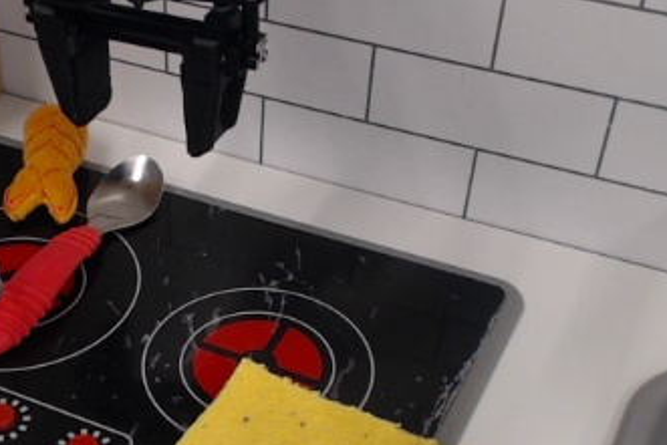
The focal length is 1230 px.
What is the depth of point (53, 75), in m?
0.485
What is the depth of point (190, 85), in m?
0.454
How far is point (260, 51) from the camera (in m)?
0.448
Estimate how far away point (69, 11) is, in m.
0.469
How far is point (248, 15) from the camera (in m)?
0.436
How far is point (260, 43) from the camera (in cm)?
44.6
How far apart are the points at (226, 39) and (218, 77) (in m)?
0.014
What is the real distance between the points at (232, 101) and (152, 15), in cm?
4.6
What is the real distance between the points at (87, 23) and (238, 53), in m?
0.065
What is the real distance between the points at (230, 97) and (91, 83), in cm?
6.0
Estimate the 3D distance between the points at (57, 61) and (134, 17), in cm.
3.7
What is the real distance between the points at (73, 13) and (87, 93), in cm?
3.7
